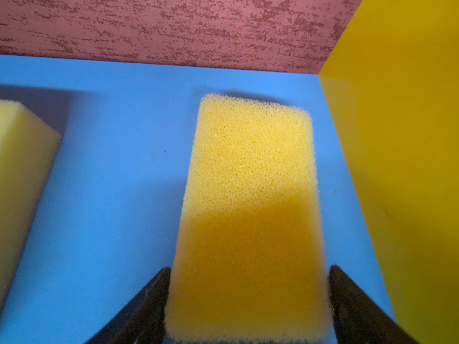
the end yellow sponge at pixel (250, 178) separation from fingertips (centimetres): 4.5
